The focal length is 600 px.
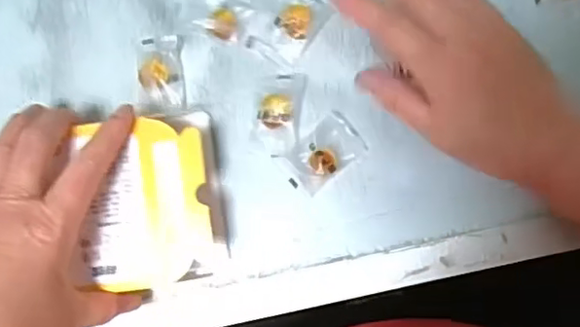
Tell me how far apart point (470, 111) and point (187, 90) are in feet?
0.622

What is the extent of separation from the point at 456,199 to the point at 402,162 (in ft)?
0.139

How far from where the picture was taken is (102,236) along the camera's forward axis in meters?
0.371

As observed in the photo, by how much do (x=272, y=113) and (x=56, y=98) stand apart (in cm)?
15.8

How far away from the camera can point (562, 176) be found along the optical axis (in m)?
0.335

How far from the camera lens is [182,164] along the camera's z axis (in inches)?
14.43

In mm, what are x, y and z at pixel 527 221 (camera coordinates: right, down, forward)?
(150, 37, 379)

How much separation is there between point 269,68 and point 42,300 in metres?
0.201

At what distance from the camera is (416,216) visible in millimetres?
393

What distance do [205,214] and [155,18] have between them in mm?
155

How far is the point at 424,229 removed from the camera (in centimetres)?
39.2

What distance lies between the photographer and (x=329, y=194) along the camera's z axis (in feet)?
1.306

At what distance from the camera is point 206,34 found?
1.350 ft

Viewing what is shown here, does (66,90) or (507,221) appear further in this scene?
(66,90)

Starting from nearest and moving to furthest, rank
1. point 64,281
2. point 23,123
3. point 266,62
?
point 64,281 < point 23,123 < point 266,62

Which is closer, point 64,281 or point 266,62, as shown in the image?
point 64,281

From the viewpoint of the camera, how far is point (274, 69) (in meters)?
0.408

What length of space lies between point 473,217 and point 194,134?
0.185m

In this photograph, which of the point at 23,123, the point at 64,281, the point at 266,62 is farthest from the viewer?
the point at 266,62

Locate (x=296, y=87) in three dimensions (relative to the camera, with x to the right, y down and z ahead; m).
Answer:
(0.004, -0.051, 0.403)

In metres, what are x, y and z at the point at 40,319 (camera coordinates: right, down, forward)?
(-0.132, 0.083, 0.318)

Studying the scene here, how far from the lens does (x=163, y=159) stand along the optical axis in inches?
14.52
